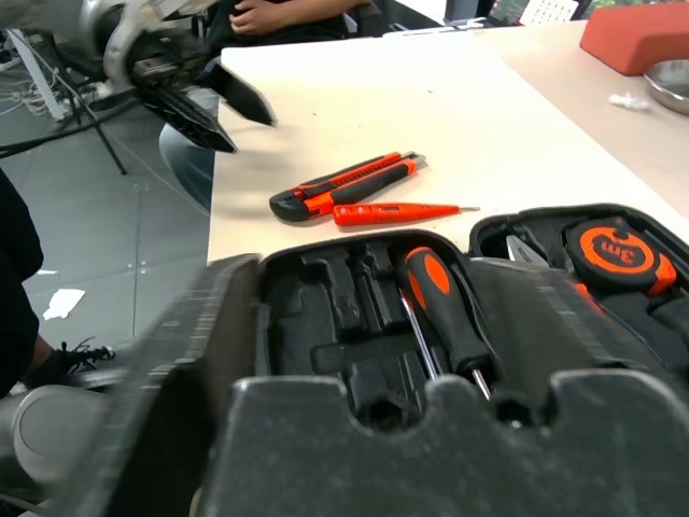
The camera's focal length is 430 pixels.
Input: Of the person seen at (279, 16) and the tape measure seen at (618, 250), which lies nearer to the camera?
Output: the tape measure
